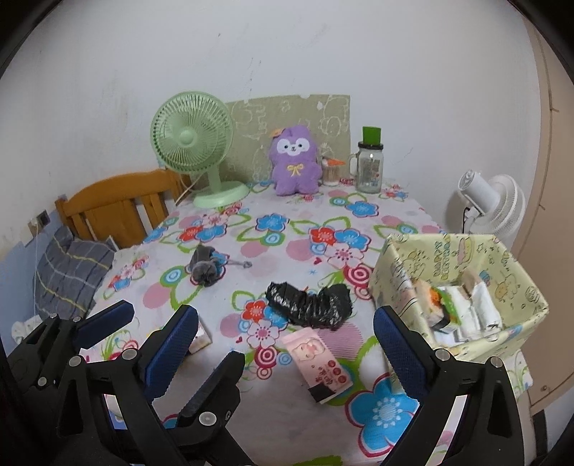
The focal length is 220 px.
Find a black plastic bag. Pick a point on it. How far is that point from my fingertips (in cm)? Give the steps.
Where the fingertips would meet: at (286, 306), depth ≈ 12.9 cm
Black plastic bag: at (325, 309), depth ≈ 24.7 cm
Ahead = object depth - fingertip depth = 24.7 - 12.9 = 11.8 cm
Right of the fingertips ≈ 4.6 cm
Down from the fingertips ≈ 3.8 cm
Distance = sqrt(ahead^2 + right^2 + down^2) = sqrt(11.8^2 + 4.6^2 + 3.8^2) = 13.2 cm
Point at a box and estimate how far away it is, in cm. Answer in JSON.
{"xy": [435, 259], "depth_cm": 23.9}
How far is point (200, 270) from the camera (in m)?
0.316
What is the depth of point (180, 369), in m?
0.216
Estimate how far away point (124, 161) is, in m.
0.674
